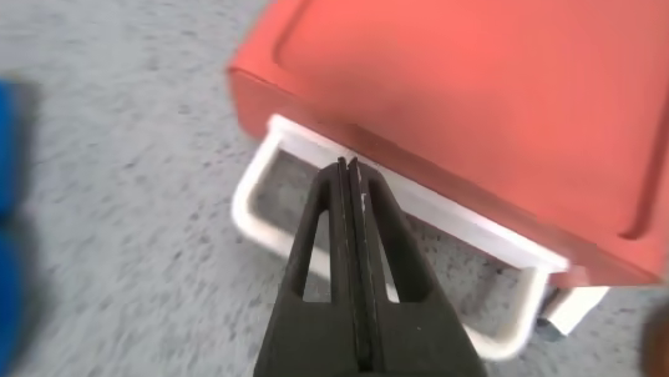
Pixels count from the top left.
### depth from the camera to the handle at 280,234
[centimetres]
Somewhere near 18.3 centimetres.

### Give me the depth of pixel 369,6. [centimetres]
18.8 centimetres from the camera.

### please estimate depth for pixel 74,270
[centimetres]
Roughly 20.5 centimetres from the viewpoint.

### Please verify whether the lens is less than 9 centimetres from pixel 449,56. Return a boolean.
False

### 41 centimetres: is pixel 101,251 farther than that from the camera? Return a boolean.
False

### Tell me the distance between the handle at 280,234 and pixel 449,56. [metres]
The distance is about 0.111 metres.

